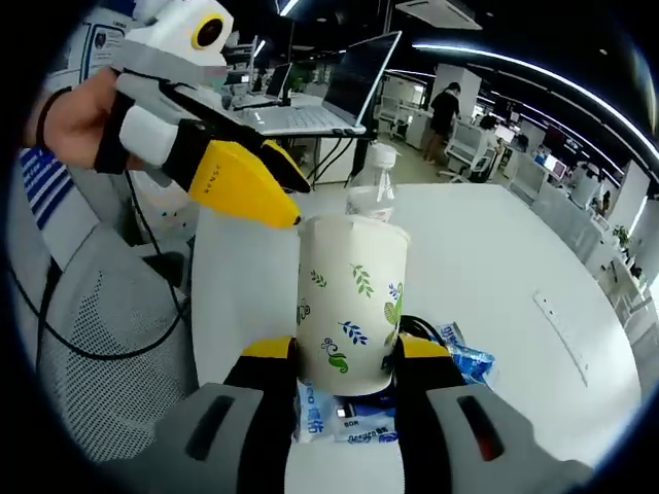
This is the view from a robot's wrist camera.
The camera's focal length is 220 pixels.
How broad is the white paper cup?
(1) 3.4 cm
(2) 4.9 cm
2
